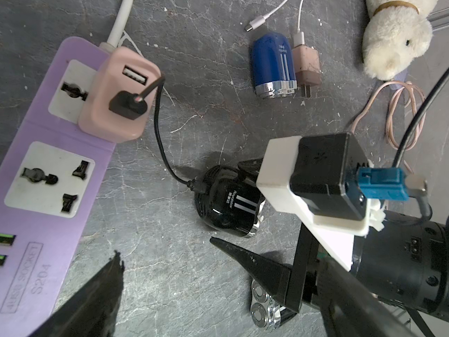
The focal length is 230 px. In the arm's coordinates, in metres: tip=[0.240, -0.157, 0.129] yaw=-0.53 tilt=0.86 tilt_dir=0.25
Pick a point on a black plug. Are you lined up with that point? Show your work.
Black plug: pixel (127, 103)
Spot straight below the gripper: (127, 222)
Gap right in the image ≈ -0.028 m
Gap up in the image ≈ 0.069 m
Image right, in the arm's axes = (cos(yaw), sin(yaw)) = (cos(-0.53), sin(-0.53)) = (0.863, -0.506)
Image up, in the arm's axes = (-sin(yaw), cos(yaw)) = (0.506, 0.863)
Move = gap right × image right + gap up × image up = -0.028 × (0.863, -0.506) + 0.069 × (0.506, 0.863) = (0.011, 0.074) m
Goal = tip + move = (0.240, -0.157) + (0.011, 0.074) = (0.251, -0.083) m
Distance to move = √(0.011² + 0.074²) = 0.075 m
Lined up (within 0.02 m)? 0.075 ≥ 0.02, so no
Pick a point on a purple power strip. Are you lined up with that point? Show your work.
Purple power strip: pixel (27, 281)
Spot straight below the gripper: (127, 222)
Gap right in the image ≈ -0.060 m
Gap up in the image ≈ -0.014 m
Image right, in the arm's axes = (cos(yaw), sin(yaw)) = (cos(-0.53), sin(-0.53)) = (0.863, -0.506)
Image up, in the arm's axes = (-sin(yaw), cos(yaw)) = (0.506, 0.863)
Move = gap right × image right + gap up × image up = -0.060 × (0.863, -0.506) + (-0.014) × (0.506, 0.863) = (-0.059, 0.018) m
Goal = tip + move = (0.240, -0.157) + (-0.059, 0.018) = (0.181, -0.139) m
Distance to move = √((-0.059)² + 0.018²) = 0.062 m
Lined up (within 0.02 m)? 0.062 ≥ 0.02, so no
